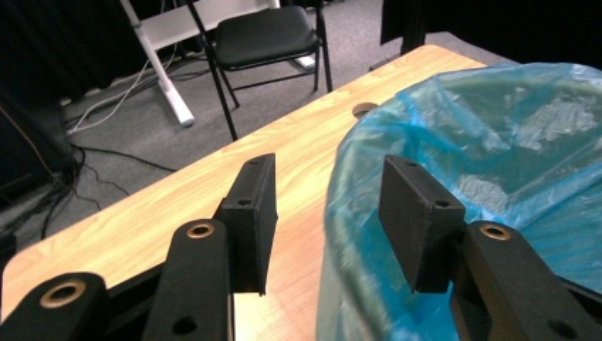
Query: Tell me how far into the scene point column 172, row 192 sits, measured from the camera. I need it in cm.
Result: 44.6cm.
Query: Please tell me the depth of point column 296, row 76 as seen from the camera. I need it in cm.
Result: 157.9cm.
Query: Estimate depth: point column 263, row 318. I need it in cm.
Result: 31.6cm.
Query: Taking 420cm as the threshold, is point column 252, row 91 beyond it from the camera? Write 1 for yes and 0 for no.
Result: 0
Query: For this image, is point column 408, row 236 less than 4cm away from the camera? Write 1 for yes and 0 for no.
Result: 0
